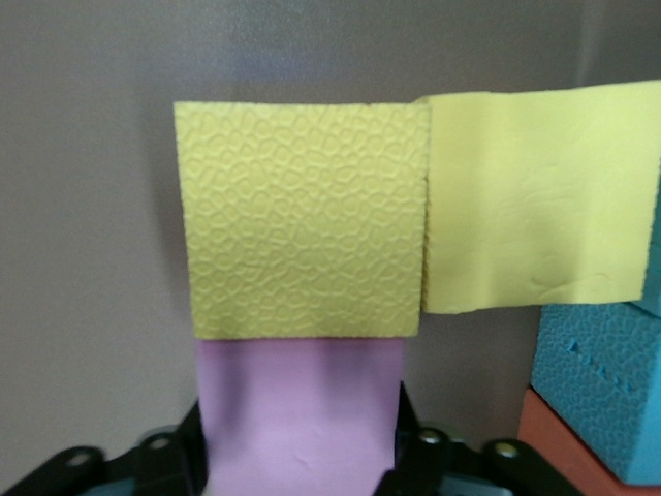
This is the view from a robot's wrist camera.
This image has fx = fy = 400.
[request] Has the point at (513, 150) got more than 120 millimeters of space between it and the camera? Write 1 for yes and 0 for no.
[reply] 0
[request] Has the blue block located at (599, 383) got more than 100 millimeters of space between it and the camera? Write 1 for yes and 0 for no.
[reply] 1
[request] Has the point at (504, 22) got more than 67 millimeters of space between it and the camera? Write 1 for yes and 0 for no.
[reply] 1
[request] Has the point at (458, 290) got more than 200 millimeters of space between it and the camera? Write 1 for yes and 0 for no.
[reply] 0
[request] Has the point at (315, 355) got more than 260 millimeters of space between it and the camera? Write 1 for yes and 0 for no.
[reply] 0
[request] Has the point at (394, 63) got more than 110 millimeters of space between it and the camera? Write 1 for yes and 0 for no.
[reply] 1
